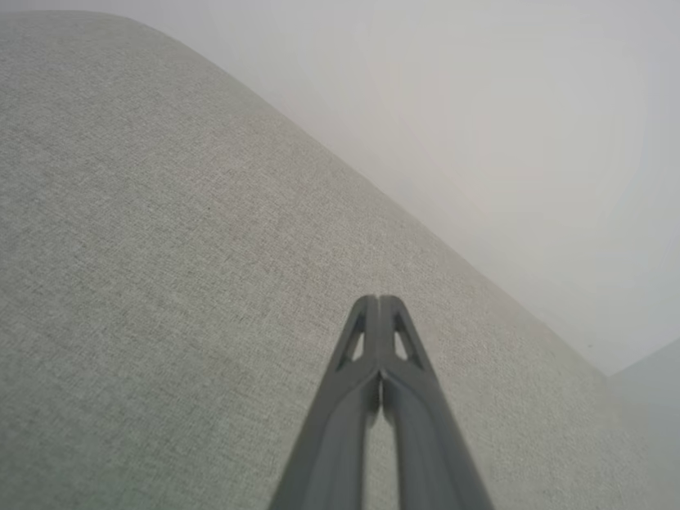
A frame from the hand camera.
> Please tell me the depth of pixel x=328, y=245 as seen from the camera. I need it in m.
Pixel x=328, y=245 sits about 0.305 m away.
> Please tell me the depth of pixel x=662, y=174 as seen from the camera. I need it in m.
Depth: 0.519 m.
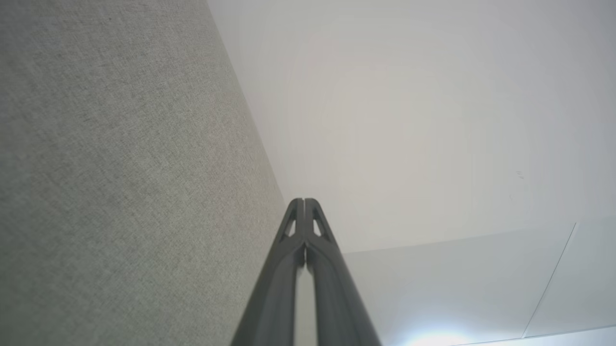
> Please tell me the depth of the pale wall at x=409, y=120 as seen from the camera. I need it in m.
The pale wall at x=409, y=120 sits about 0.530 m away.
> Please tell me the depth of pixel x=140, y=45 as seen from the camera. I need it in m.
Depth: 0.190 m.
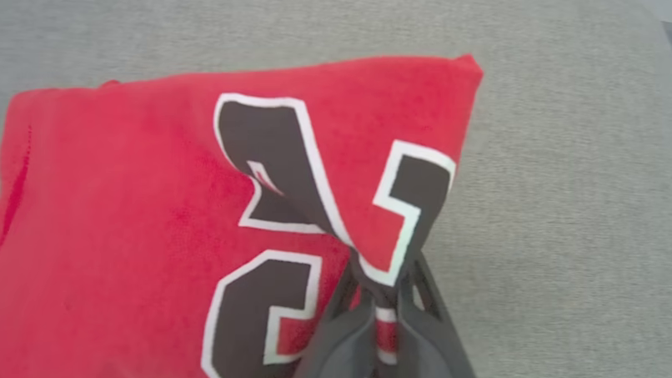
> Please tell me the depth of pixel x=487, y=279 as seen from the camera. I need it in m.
Pixel x=487, y=279 sits about 0.214 m away.
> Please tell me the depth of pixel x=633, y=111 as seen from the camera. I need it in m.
Depth: 0.257 m.
